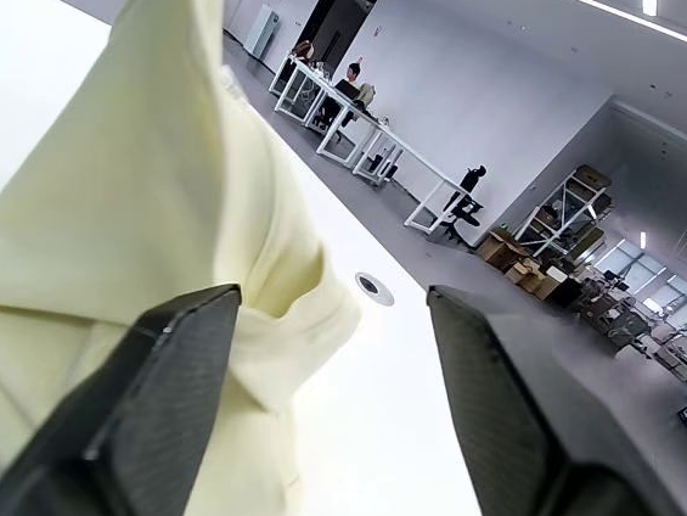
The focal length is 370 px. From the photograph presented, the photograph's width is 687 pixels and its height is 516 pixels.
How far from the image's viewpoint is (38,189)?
0.135m

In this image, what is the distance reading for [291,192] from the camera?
13.0 centimetres

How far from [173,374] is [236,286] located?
0.035 metres

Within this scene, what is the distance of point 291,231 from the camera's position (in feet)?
0.434

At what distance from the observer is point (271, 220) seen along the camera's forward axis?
0.125 meters

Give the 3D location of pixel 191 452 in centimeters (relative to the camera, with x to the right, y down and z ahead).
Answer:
(-3.0, 3.9, 7.2)

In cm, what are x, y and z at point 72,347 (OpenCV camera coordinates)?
(-10.4, 3.4, 13.9)

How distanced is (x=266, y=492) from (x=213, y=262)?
0.100 metres

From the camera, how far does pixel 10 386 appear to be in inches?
5.15

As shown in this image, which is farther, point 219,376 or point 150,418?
point 219,376

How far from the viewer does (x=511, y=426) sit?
2.40 inches

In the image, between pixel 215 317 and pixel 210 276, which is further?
pixel 210 276

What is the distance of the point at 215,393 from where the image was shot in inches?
3.35

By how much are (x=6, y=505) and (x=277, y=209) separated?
9.8cm

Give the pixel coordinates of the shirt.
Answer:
(157, 226)

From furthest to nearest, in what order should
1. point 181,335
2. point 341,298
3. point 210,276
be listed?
point 341,298 → point 210,276 → point 181,335

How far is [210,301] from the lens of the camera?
84mm
